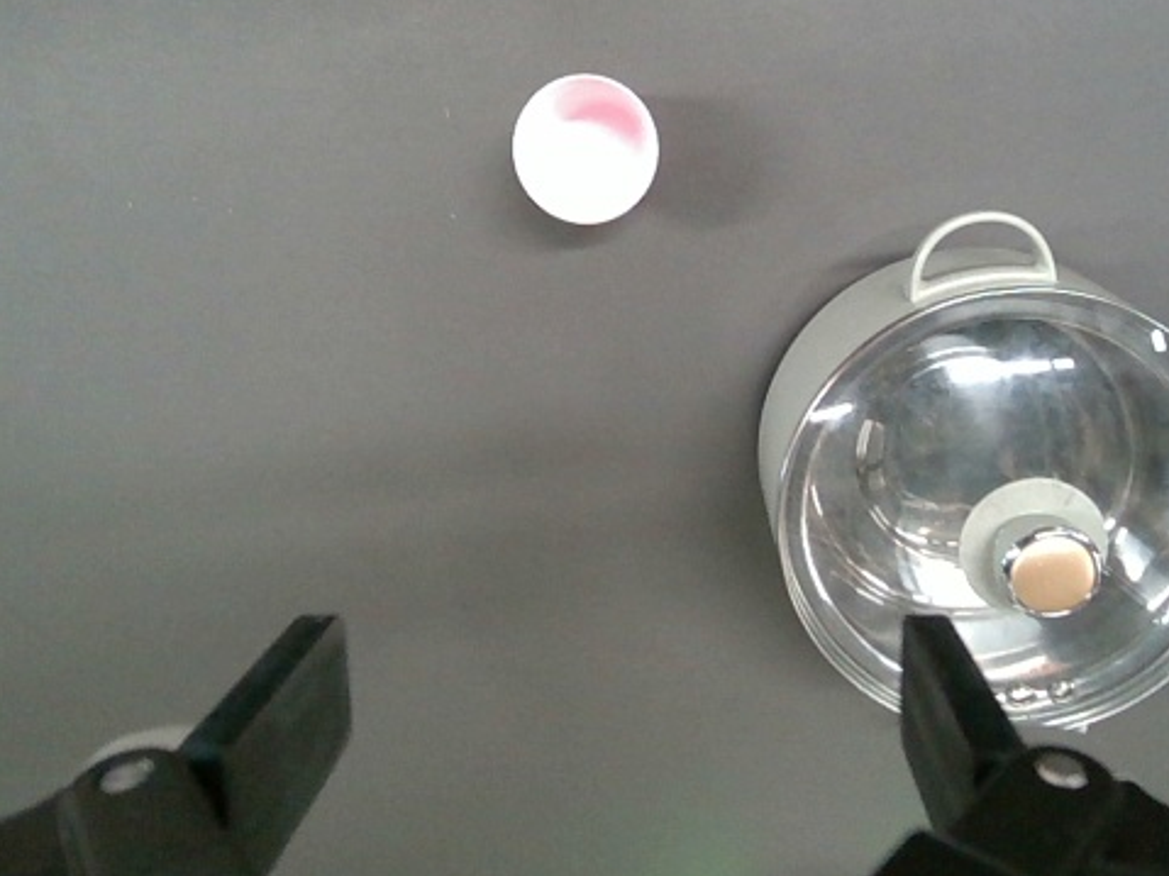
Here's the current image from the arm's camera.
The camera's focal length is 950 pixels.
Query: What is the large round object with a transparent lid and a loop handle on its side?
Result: It is a cooking pot.
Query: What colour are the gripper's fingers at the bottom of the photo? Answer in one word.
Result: Black
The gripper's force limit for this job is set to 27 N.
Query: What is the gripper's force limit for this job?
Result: The gripper's force limit is 27 N.
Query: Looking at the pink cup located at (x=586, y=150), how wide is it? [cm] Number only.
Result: 7.9
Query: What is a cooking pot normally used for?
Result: Cooking food
